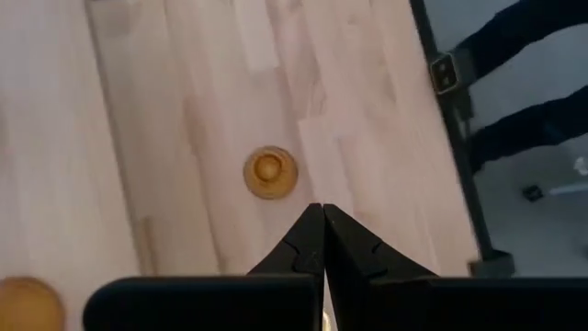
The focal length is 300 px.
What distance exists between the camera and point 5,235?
22.6cm

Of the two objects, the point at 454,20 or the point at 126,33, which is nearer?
the point at 126,33

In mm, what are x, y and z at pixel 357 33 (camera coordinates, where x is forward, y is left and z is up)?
(413, -85, 188)

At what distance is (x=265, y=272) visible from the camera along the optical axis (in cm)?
6.0

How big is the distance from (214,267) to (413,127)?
32.1 cm

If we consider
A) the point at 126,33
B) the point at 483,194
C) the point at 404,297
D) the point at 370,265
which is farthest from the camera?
the point at 483,194

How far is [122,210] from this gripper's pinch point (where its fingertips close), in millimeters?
192

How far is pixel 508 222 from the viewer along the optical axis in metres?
1.249

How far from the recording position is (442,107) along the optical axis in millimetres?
408

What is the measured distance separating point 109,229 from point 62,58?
0.145 m

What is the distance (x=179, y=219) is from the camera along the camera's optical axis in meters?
0.377

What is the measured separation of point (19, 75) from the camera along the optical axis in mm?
238

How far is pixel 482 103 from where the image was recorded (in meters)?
1.264

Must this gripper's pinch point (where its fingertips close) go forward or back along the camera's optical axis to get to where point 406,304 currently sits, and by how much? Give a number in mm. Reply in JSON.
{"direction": "back", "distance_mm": 67}

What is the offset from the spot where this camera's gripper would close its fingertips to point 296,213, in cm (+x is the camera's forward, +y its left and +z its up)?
(27.6, 1.0, -4.0)

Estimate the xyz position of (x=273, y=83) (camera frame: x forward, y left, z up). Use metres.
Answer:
(0.399, 0.031, 0.114)

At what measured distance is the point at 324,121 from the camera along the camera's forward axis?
1.305 feet

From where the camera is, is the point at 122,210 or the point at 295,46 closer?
the point at 122,210

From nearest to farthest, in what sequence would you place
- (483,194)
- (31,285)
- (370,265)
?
1. (370,265)
2. (31,285)
3. (483,194)

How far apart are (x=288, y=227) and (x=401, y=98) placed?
232 millimetres

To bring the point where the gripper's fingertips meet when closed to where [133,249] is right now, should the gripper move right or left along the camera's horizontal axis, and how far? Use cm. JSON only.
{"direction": "left", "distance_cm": 13.7}

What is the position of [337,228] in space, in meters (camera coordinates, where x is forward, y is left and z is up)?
(0.083, -0.011, -0.017)

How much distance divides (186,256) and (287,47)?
304 millimetres

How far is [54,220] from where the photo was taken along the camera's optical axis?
0.229 metres

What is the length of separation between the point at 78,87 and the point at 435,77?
15.74 inches

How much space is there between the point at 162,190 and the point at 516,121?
45.36 inches

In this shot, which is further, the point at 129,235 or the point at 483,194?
the point at 483,194
